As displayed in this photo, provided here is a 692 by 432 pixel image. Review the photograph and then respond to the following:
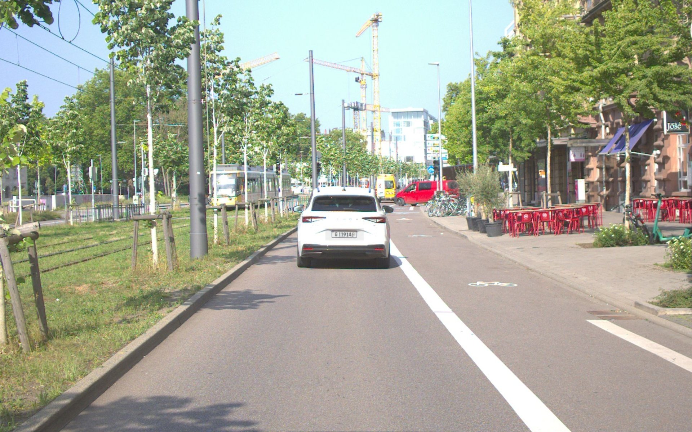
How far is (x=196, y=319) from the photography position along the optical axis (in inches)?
563

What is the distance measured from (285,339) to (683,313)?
5.19 m

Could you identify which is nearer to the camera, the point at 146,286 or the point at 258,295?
the point at 258,295

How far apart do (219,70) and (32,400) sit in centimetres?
2360

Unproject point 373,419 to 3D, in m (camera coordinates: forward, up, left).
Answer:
(8.27, -1.39, -0.20)

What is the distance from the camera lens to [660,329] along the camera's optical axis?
13.9 m

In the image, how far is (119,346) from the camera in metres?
11.2

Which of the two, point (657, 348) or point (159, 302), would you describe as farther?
point (159, 302)

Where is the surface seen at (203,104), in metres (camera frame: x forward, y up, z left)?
(25.97, 2.24, 2.95)

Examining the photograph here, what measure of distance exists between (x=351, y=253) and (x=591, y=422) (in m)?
14.9

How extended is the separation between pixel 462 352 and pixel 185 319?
339 centimetres

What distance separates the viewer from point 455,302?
55.9 ft

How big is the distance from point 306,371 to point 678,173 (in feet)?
113

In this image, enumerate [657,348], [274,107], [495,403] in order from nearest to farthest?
[495,403]
[657,348]
[274,107]

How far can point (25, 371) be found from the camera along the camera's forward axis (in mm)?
9880

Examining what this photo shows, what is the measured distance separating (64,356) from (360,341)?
3.15 metres

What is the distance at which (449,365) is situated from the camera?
10.9m

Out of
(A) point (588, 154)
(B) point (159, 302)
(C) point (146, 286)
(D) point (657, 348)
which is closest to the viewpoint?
(D) point (657, 348)

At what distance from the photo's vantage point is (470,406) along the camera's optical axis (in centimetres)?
876

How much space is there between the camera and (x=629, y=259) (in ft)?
78.6

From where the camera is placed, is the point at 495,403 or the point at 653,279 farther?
the point at 653,279

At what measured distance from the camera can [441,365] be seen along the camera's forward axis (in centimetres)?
1089

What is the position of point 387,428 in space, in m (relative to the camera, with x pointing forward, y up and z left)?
(8.00, -1.40, -0.29)
